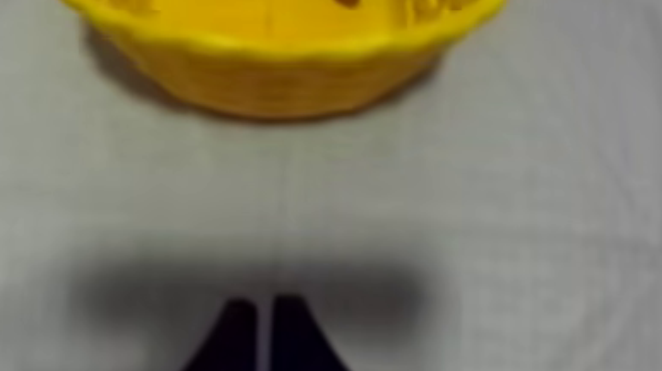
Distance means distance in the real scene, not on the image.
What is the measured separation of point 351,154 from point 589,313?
0.470ft

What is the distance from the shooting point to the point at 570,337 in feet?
1.01

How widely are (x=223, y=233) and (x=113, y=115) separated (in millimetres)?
78

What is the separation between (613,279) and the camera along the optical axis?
1.042 ft

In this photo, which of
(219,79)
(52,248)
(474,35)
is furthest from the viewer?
(474,35)

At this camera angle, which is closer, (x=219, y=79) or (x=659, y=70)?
(x=219, y=79)

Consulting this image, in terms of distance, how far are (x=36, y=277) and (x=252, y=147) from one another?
118 mm

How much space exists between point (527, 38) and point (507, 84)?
0.108 feet

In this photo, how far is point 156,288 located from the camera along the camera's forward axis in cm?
28.7

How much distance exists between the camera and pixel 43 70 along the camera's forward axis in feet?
1.00

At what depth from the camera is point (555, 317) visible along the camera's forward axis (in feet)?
1.01

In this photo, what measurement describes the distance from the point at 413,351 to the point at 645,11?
0.815 feet

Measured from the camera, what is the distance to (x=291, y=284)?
0.972ft

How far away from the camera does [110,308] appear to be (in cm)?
28.2

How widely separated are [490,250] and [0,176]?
236 millimetres

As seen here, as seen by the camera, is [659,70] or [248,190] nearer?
[248,190]

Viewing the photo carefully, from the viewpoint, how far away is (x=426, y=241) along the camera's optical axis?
31.0 cm

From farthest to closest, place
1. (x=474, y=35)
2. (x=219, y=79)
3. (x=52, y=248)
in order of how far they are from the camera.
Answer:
(x=474, y=35) → (x=52, y=248) → (x=219, y=79)

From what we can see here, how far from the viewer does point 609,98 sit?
34.4 centimetres

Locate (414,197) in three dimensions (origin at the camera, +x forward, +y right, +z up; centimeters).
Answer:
(31.5, 4.0, -0.6)

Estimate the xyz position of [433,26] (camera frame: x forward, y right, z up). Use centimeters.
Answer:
(21.7, 3.5, 5.3)

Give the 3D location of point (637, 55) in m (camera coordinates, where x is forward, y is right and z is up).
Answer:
(0.355, 0.180, 0.075)
